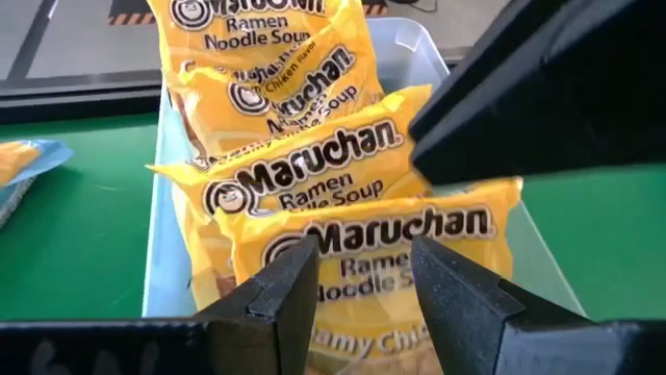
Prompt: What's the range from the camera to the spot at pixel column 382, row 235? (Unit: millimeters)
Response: 137

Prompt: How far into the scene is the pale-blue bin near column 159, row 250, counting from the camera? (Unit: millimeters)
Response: 159

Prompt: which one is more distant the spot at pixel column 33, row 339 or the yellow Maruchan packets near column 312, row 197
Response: yellow Maruchan packets near column 312, row 197

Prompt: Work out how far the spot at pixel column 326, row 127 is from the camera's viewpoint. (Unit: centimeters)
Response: 15.8

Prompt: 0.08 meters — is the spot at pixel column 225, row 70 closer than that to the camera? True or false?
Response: False

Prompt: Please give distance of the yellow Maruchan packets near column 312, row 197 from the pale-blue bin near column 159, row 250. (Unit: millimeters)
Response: 77

